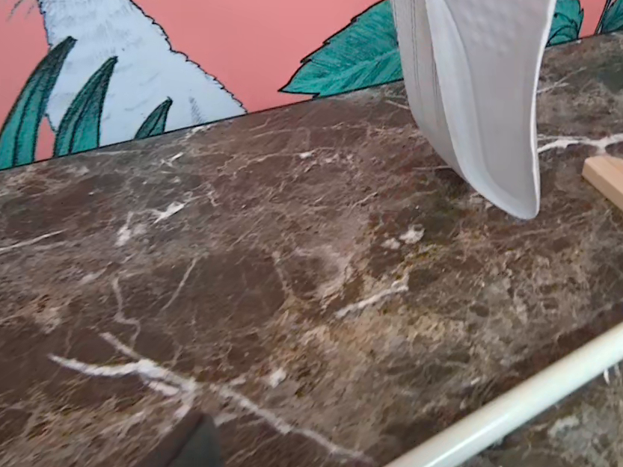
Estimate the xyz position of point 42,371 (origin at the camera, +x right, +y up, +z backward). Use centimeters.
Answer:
(-12.3, -5.9, -29.5)

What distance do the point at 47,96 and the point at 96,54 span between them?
0.047 m

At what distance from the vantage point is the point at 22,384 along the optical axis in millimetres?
292

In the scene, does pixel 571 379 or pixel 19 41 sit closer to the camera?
pixel 571 379

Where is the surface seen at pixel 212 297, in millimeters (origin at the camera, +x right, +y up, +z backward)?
(-49, -31, -309)

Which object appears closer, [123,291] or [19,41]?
[123,291]

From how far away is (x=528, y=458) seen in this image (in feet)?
0.718

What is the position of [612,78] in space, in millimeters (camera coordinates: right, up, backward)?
(278, 133, -405)

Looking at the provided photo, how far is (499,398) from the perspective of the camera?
21.4 centimetres

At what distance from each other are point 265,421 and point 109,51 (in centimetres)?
29.3

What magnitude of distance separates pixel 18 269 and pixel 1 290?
0.014m

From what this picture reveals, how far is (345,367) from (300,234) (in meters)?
0.093

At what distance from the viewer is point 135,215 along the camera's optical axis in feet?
1.189

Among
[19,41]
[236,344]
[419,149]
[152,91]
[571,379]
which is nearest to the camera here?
[571,379]

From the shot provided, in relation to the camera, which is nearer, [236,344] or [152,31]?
[236,344]

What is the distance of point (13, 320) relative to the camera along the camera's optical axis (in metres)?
0.319

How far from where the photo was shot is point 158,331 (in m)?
0.299

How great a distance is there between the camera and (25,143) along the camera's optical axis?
446mm

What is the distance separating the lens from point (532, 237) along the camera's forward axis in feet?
0.977

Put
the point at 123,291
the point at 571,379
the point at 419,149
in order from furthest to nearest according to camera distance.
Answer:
1. the point at 419,149
2. the point at 123,291
3. the point at 571,379

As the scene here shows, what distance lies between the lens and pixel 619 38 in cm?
45.1

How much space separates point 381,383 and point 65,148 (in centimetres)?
32.8

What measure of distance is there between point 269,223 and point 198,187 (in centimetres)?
6.5
